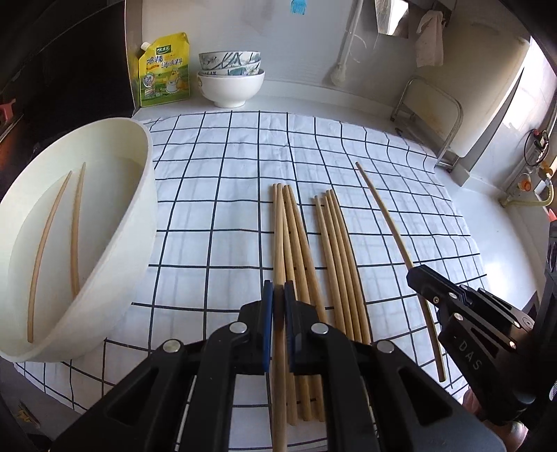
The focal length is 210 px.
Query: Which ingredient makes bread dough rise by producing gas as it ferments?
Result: Yeast
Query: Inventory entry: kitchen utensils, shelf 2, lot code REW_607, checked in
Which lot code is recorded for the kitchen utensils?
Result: REW_607
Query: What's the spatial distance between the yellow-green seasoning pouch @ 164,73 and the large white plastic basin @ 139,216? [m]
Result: In the real scene, the yellow-green seasoning pouch @ 164,73 and the large white plastic basin @ 139,216 are separated by 0.44 m, point to point.
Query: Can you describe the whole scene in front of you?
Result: I'm looking at a countertop covered by a white cloth with a dark grid pattern, with several thin wooden sticks like chopsticks laid out on it. A big white basin with two more sticks is on the left, and a yellow pouch and stacked bowls stand at the back. Black gripper fingers reach in from the bottom, and another black gripper is on the right.
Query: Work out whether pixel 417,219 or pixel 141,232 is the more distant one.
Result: Measured from the camera, the farther of pixel 417,219 and pixel 141,232 is pixel 417,219.
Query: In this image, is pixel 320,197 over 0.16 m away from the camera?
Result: Yes.
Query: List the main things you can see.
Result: Wooden sticks, checked cloth, white basin, yellow pouch, stacked bowls, black grippers
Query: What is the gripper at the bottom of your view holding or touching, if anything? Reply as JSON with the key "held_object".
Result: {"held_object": "thin wooden stick, like a chopstick"}
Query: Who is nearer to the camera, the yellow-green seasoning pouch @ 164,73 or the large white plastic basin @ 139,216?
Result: In the depth comparison of the yellow-green seasoning pouch @ 164,73 and the large white plastic basin @ 139,216, the closer one is the large white plastic basin.
